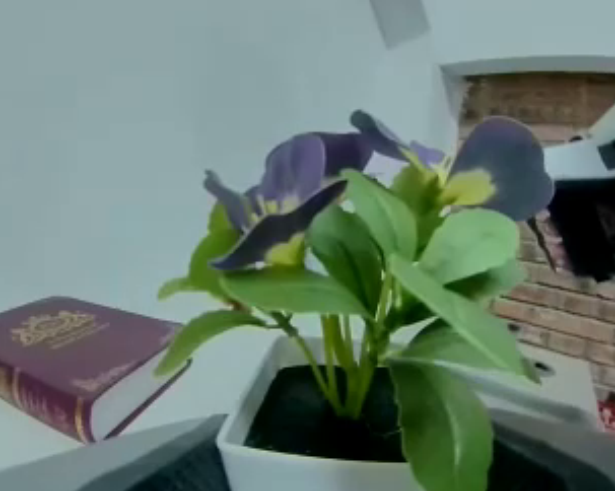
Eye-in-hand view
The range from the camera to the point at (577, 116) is 62cm.
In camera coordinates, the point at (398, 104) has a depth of 78cm.
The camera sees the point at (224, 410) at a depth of 25cm.
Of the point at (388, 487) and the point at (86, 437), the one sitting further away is the point at (86, 437).
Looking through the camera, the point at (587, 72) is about 56cm away.
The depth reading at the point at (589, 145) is 14cm.
